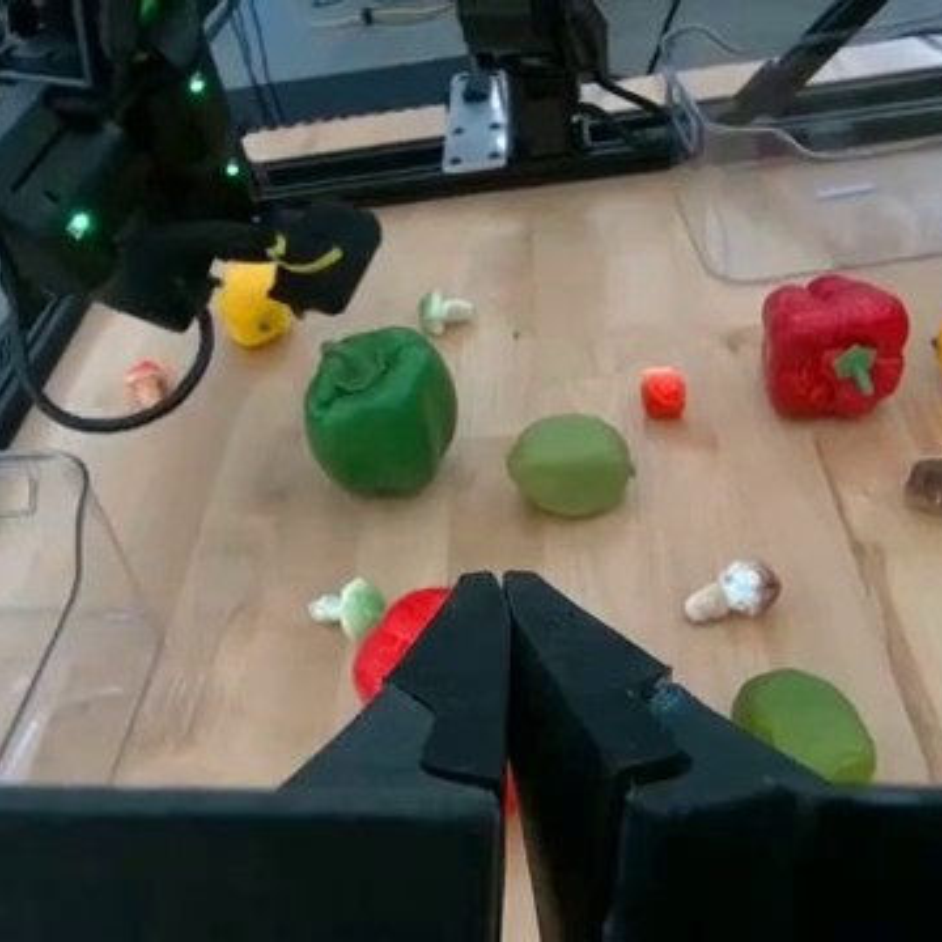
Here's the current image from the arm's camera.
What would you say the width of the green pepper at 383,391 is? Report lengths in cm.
The physical width of the green pepper at 383,391 comes out to 7.7 centimetres.
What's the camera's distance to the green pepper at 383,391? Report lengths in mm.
From the lens, the green pepper at 383,391 is about 415 millimetres away.
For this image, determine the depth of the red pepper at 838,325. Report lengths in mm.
Along the camera's viewing axis, the red pepper at 838,325 is 415 millimetres out.
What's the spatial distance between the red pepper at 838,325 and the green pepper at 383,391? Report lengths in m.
The vector from the red pepper at 838,325 to the green pepper at 383,391 has a length of 0.226 metres.
